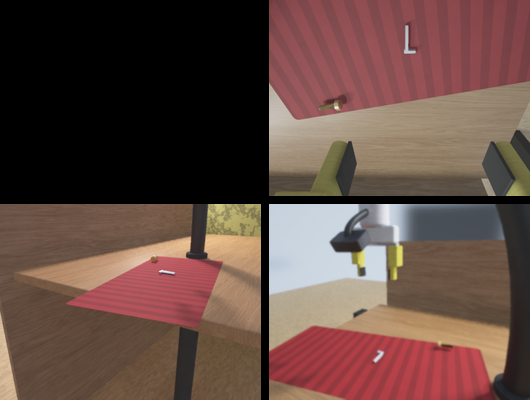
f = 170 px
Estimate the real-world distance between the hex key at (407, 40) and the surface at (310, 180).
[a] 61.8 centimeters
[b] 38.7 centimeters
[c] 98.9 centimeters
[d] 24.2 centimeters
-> [a] 61.8 centimeters
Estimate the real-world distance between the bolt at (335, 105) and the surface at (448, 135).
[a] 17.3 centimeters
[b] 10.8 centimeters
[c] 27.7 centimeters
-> [c] 27.7 centimeters
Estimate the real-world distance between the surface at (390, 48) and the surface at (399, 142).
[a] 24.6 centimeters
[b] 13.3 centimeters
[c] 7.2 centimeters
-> [a] 24.6 centimeters
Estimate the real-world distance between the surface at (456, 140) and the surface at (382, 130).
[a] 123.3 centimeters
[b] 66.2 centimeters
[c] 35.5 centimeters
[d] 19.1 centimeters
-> [d] 19.1 centimeters
